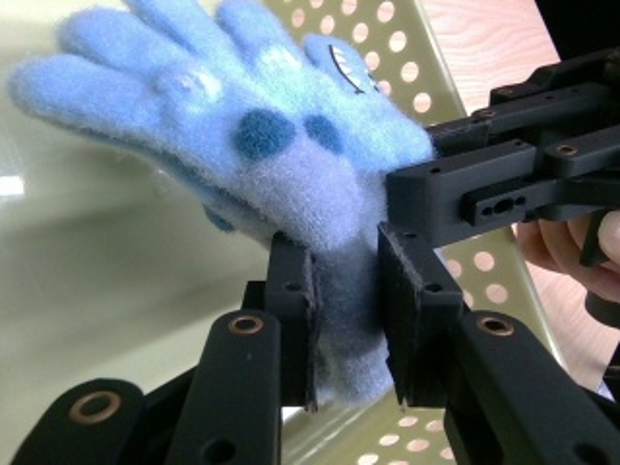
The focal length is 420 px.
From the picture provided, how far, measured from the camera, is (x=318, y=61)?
13.3 centimetres

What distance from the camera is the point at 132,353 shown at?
0.513 feet

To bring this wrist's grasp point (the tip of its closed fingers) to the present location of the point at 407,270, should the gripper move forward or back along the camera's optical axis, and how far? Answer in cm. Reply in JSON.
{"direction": "back", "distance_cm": 4.1}

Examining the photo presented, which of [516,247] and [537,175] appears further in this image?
[516,247]

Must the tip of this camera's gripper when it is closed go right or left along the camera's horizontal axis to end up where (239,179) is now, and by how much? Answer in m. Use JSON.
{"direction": "left", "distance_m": 0.025}

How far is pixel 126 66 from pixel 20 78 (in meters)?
0.022

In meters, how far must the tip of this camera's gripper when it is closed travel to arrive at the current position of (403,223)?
0.022

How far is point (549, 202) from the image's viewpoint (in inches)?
4.76

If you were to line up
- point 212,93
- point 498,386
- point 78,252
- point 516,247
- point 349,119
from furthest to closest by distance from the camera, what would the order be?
point 516,247, point 78,252, point 349,119, point 212,93, point 498,386

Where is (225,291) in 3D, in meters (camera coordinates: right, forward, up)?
(-0.037, 0.185, -0.026)

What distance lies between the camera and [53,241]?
0.149 meters

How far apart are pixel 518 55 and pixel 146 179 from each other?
0.465 meters

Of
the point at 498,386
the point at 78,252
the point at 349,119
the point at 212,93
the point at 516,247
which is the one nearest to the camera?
the point at 498,386

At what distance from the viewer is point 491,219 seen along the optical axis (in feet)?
0.401

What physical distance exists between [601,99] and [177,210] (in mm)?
166

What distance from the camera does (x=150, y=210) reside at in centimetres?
17.3

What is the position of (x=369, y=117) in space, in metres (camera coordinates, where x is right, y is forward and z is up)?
(0.017, 0.123, 0.034)

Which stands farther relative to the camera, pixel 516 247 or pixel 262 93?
pixel 516 247

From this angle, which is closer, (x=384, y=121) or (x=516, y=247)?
(x=384, y=121)

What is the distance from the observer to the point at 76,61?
0.094m

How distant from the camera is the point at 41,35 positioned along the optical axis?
16.3 centimetres

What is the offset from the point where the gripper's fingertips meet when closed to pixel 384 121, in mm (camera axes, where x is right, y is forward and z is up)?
(13, 10, 40)

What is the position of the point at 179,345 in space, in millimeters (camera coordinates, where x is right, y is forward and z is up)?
(-52, 168, -45)

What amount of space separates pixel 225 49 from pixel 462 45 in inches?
13.92

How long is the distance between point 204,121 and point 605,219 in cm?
12.9

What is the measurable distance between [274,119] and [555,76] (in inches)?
4.57

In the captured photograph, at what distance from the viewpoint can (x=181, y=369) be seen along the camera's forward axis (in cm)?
16.6
